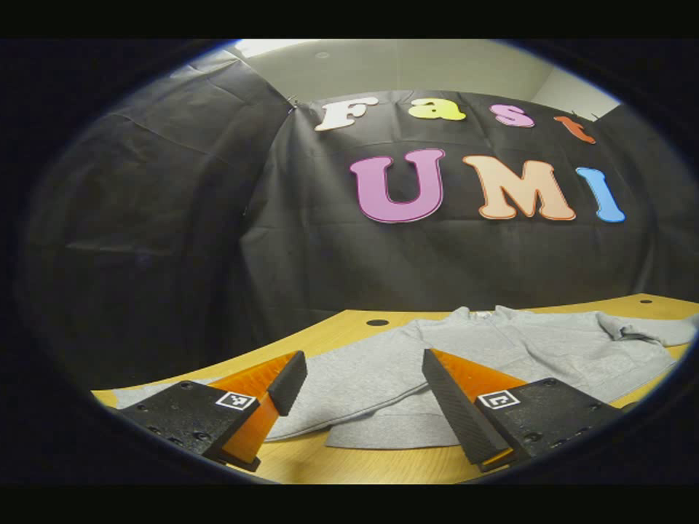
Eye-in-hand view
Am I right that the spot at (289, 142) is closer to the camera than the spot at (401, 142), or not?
No
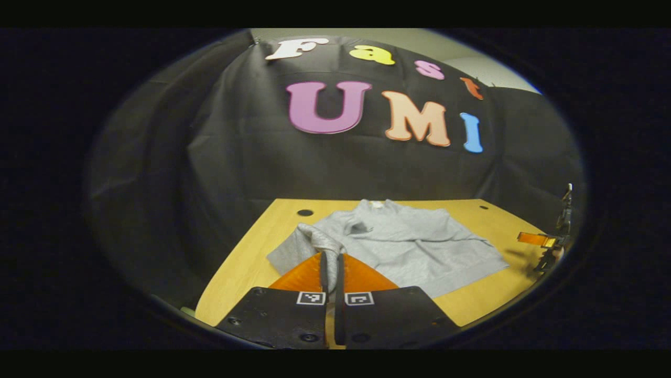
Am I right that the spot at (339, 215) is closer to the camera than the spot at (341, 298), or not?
No
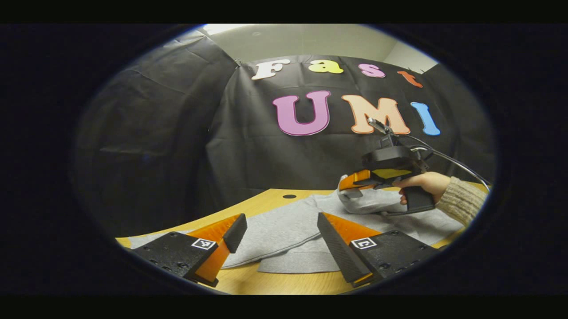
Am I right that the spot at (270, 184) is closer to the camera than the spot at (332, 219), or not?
No
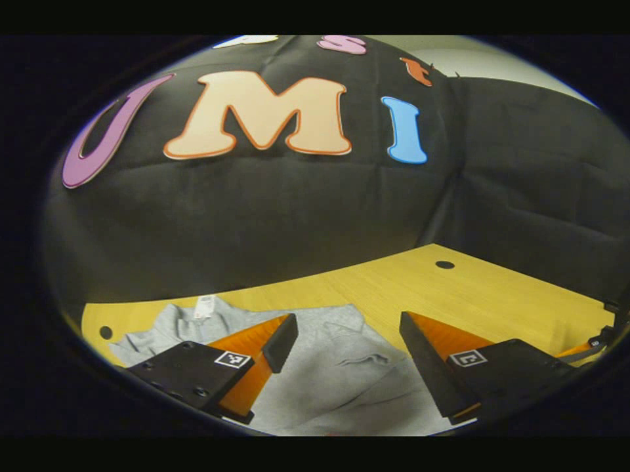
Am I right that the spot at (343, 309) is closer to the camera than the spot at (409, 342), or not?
No
